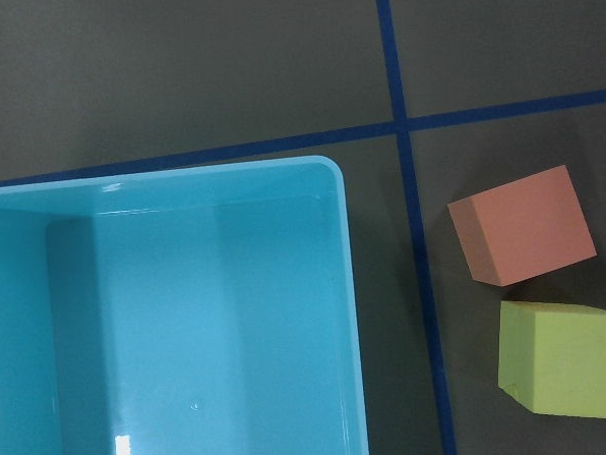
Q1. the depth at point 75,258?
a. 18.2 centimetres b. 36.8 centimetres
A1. b. 36.8 centimetres

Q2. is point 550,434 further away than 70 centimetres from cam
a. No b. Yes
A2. a. No

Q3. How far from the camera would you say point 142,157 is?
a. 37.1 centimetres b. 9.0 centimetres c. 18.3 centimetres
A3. a. 37.1 centimetres

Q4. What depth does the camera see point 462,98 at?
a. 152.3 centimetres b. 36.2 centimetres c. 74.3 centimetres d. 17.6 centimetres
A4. b. 36.2 centimetres

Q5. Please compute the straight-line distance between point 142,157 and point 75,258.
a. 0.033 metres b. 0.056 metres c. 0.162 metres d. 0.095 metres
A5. d. 0.095 metres

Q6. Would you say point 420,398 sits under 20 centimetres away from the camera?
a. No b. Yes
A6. a. No

